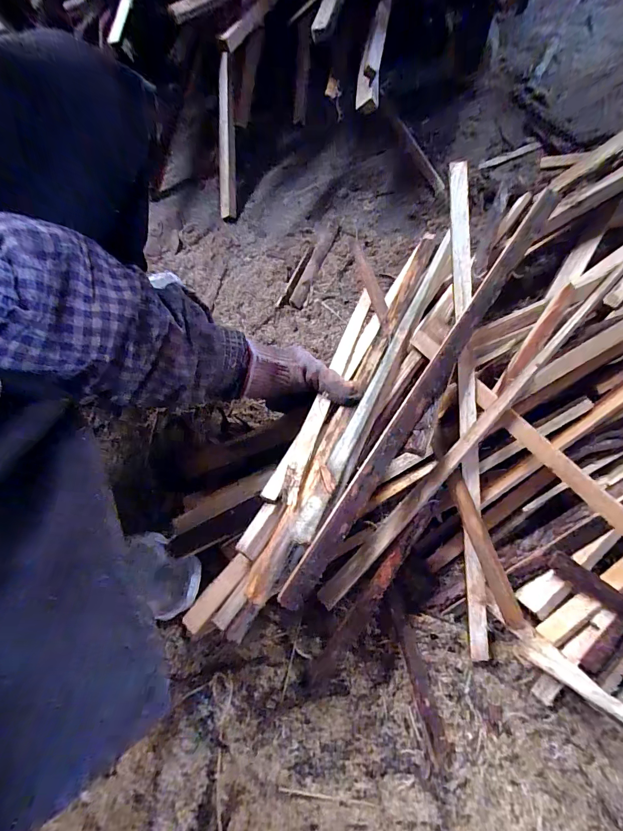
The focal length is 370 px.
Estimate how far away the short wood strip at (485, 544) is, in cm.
34.2
